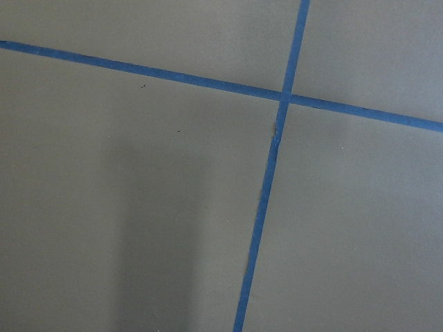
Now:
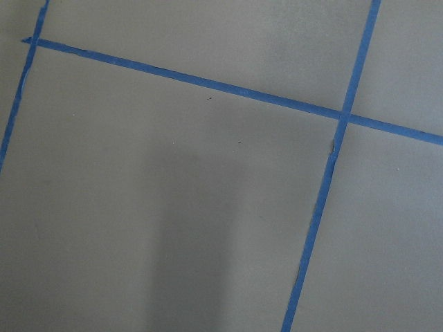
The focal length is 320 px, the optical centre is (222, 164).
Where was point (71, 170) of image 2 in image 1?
[1, 173]
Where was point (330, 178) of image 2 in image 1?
[274, 162]
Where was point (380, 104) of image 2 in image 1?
[320, 82]
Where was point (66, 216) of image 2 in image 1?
[0, 222]
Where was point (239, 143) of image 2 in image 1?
[179, 132]
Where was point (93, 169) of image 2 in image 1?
[25, 169]
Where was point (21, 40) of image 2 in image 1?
out of view
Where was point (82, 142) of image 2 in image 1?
[10, 142]
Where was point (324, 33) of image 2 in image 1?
[260, 10]
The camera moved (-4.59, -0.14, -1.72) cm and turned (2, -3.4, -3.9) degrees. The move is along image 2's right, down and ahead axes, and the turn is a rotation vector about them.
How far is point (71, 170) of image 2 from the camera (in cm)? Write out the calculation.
In image 1: (1, 173)
Lens distortion: small
Without the rotation = (1, 173) rotated by (-2, 3.4, 3.9) degrees = (27, 170)
Disparity in x = 27 - 71 = -44 px
Pixels from centre = 27 - 222 = -195 px
Depth = (focal length * move right - pixels from centre * move ahead) / disparity = (320 * (-4.59) - (-195) * (-1.72)) / (-44) = (-1468.8 - 335.4) / (-44) = -1804.2 / (-44) = 41.0 cm
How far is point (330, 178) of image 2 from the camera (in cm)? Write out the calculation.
In image 1: (274, 162)
Lens distortion: small
Without the rotation = (274, 162) rotated by (-2, 3.4, 3.9) degrees = (293, 177)
Disparity in x = 293 - 330 = -37 px
Pixels from centre = 293 - 222 = 71 px
Depth = (focal length * move right - pixels from centre * move ahead) / disparity = (320 * (-4.59) - 71 * (-1.72)) / (-37) = (-1468.8 - (-122.12)) / (-37) = -1346.68 / (-37) = 36.4 cm
